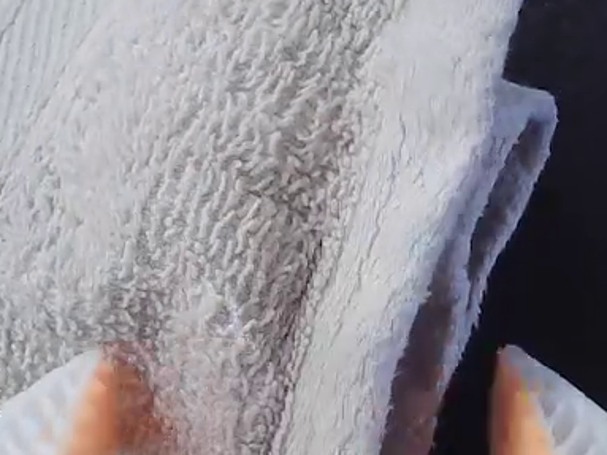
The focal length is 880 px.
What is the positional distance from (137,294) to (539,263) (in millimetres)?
61

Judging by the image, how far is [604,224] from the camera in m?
0.129

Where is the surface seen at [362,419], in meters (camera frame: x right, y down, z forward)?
(0.007, 0.024, 0.108)

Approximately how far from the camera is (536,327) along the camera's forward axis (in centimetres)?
12.9

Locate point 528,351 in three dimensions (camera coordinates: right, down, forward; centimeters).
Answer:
(3.4, 1.9, 12.9)

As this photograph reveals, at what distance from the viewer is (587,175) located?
13.1 centimetres

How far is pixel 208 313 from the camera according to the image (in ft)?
0.402

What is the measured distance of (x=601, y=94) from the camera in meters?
0.132

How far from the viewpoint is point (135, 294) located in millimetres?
128

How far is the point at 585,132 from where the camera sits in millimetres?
132

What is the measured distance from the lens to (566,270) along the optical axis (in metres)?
0.129

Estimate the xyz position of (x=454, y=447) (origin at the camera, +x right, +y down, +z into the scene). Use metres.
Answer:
(0.023, 0.034, 0.131)

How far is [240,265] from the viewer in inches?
4.79

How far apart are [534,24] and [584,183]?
0.028m
